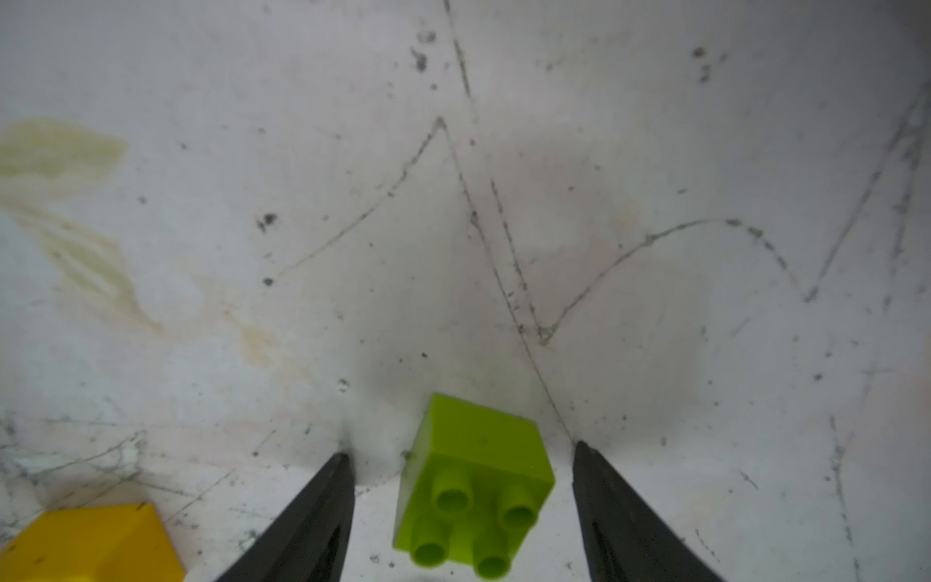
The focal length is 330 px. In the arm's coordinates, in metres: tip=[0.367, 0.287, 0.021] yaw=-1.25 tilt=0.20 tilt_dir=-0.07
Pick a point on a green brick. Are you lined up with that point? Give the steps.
Green brick: at (473, 483)
Spot straight below the gripper: (463, 473)
Error right in the picture: about 0.001 m
Error up in the picture: about 0.013 m, ignoring height (the point only appears below the landing spot because of the viewpoint)
Picture right, in the arm's axes = (cos(yaw), sin(yaw)) = (cos(-1.25), sin(-1.25)) = (0.315, -0.949)
Picture up, in the arm's axes = (-sin(yaw), cos(yaw)) = (0.949, 0.315)
Move = error right * picture right + error up * picture up = 0.001 * (0.315, -0.949) + 0.013 * (0.949, 0.315) = (0.013, 0.003) m
New position = tip + move = (0.367, 0.287) + (0.013, 0.003) = (0.380, 0.290) m
Length of the move = sqrt(0.013^2 + 0.003^2) = 0.013 m
Lined up (within 0.02 m)? 0.013 < 0.02, so yes
